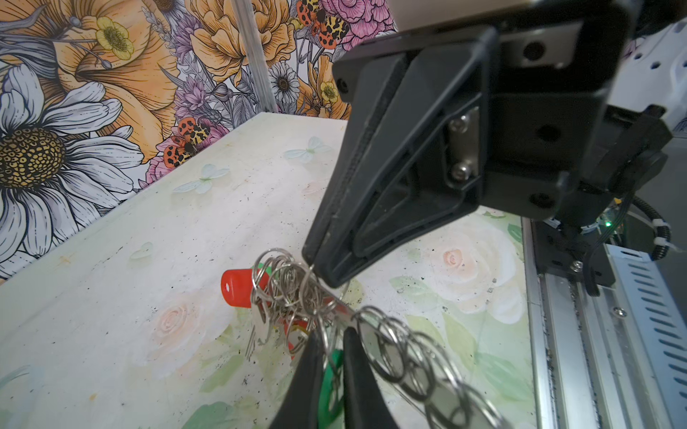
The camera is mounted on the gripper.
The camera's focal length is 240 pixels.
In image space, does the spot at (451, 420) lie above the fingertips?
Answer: no
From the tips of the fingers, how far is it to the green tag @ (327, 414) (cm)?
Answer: 2.0
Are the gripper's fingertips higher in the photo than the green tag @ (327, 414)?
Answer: yes
